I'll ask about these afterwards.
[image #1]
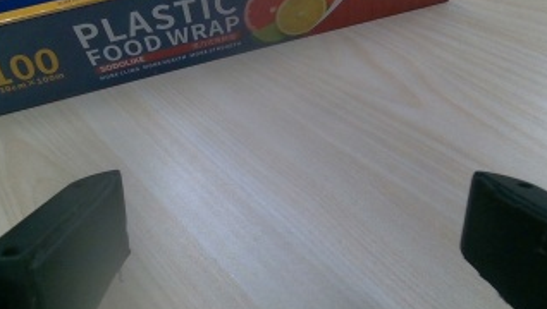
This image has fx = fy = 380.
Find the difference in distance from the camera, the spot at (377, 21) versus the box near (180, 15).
1.8 inches
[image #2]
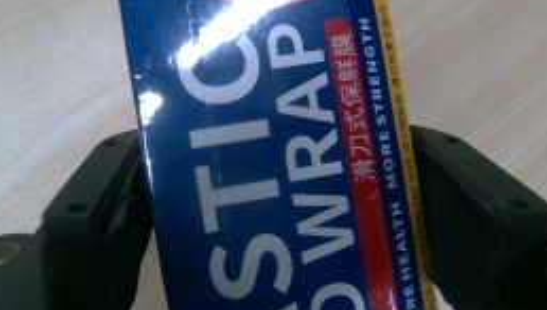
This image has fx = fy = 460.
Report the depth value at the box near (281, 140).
2.8 inches
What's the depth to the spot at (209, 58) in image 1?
8.8 inches
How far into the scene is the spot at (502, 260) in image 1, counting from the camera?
3.3 inches
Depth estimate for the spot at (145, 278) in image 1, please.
5.9 inches
